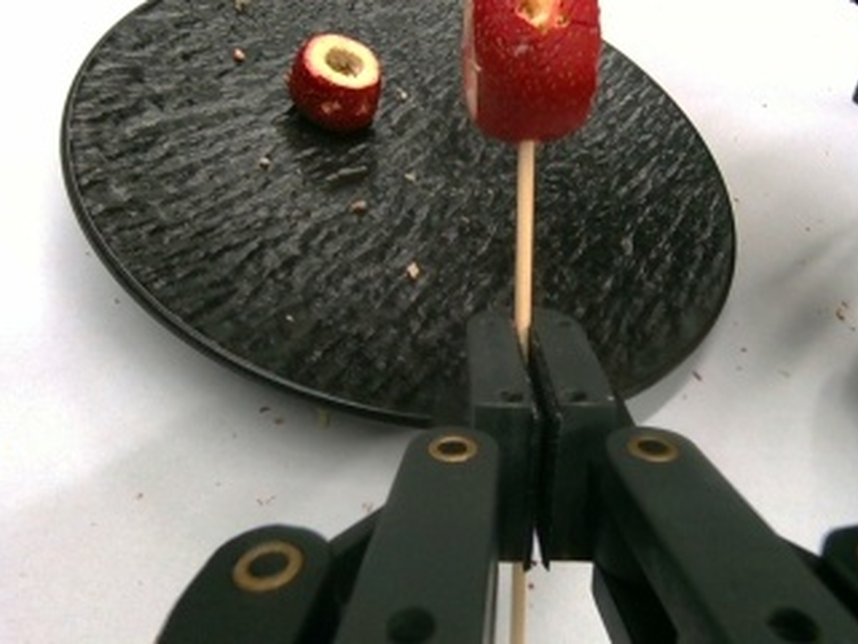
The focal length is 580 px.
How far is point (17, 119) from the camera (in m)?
0.179
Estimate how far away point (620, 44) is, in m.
0.298
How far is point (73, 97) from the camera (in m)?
0.157
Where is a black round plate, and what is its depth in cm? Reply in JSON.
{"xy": [215, 189], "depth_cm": 16.3}
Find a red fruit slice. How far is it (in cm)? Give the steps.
Location: (532, 38)
Opposite edges: (465, 71), (596, 71)
Size in pixels = 596 - 465 = 131 px
Real size ≈ 1.9 cm
Depth = focal length * real size / size in pixels = 580 * 1.9 / 131 = 8.4 cm
